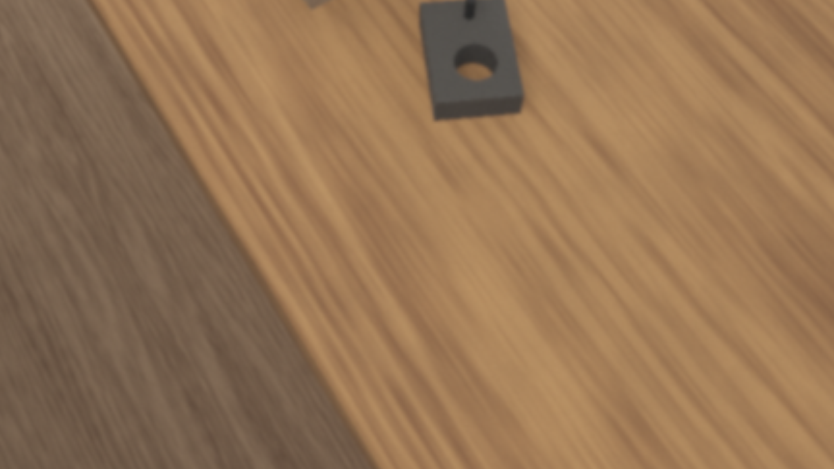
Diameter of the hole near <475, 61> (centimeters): 2.3
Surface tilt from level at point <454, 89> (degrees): 1
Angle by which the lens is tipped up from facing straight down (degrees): 27
